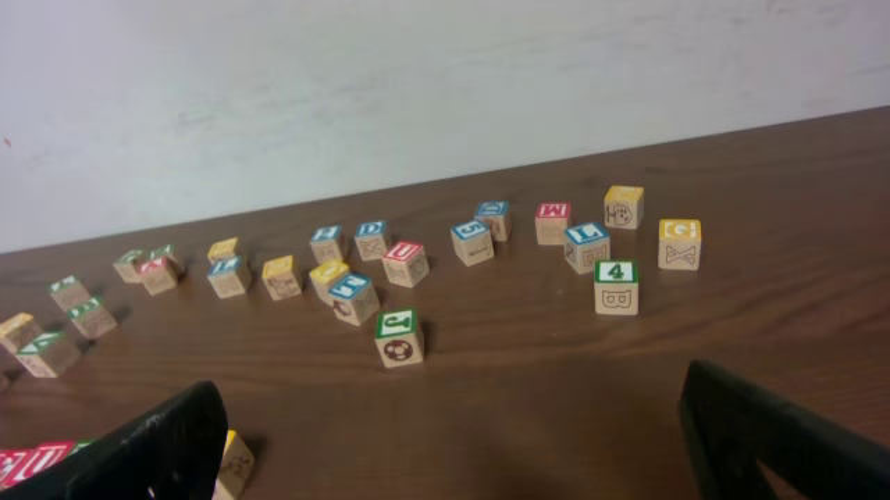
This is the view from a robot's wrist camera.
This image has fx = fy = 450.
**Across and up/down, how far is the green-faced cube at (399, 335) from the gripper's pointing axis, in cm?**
left by 3.1 cm / down by 12.2 cm

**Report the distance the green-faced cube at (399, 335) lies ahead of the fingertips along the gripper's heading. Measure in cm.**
19.9 cm

